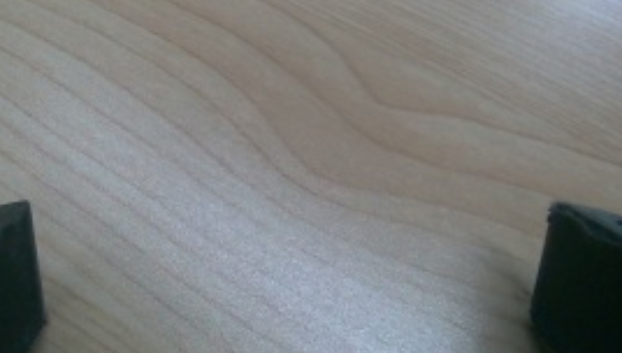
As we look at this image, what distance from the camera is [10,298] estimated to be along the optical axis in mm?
69

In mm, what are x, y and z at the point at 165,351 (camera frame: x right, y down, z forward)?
(-27, 33, 91)

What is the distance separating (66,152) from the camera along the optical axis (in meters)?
0.107

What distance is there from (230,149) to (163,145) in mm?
15

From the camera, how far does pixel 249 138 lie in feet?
0.375

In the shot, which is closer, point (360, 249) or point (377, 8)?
point (360, 249)

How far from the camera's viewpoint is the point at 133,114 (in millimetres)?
113

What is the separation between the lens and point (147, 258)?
9.8 cm

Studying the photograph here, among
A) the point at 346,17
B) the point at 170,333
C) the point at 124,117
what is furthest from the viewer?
the point at 346,17

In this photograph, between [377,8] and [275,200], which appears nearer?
[275,200]

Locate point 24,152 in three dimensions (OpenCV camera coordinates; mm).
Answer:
(-64, -6, 106)

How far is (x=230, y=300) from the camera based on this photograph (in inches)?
3.81

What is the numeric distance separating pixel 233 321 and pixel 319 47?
71 millimetres

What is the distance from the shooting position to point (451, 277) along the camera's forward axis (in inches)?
4.13

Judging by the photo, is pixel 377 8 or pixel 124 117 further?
pixel 377 8

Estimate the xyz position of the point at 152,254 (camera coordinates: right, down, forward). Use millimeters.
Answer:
(-32, 16, 99)

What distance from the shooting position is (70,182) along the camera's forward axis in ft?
0.340

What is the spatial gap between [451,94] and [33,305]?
101mm

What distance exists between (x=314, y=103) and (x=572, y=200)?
0.060 meters

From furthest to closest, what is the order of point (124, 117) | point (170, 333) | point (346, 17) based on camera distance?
point (346, 17) → point (124, 117) → point (170, 333)

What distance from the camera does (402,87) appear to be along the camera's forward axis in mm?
126
